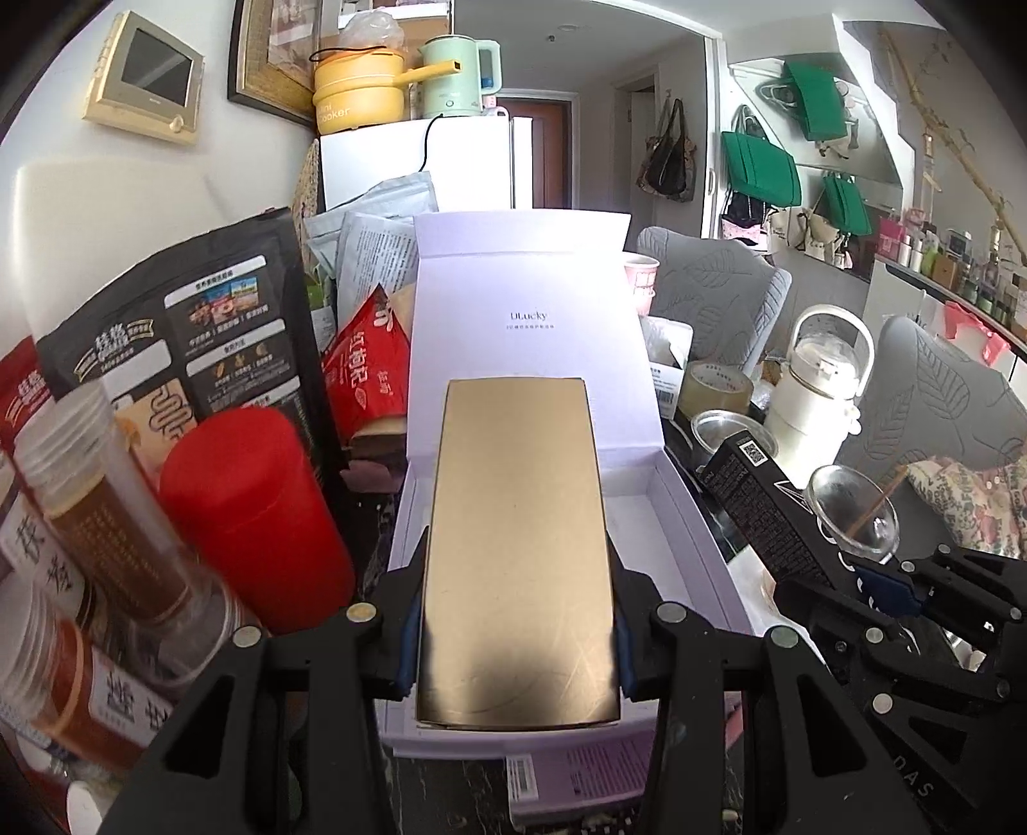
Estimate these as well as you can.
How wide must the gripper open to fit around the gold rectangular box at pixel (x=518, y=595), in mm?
~43 mm
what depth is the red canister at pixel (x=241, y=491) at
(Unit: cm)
~17.1 cm
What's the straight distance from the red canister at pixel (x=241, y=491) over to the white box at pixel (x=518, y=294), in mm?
~304 mm
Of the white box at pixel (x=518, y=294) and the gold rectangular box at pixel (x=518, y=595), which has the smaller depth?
The gold rectangular box
